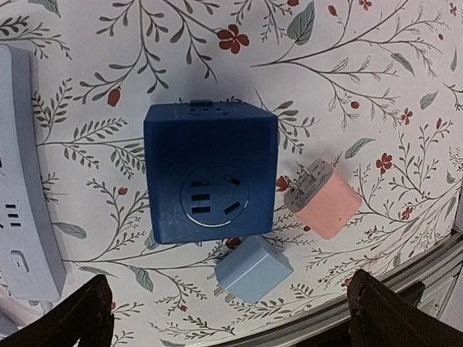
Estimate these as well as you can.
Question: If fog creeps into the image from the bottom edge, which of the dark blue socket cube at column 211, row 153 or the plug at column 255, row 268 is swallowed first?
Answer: The plug

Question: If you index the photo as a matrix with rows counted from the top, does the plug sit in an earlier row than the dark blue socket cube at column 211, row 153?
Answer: No

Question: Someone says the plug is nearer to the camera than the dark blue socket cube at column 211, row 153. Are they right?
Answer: No

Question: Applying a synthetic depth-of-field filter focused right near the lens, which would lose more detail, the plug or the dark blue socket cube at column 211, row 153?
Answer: The plug

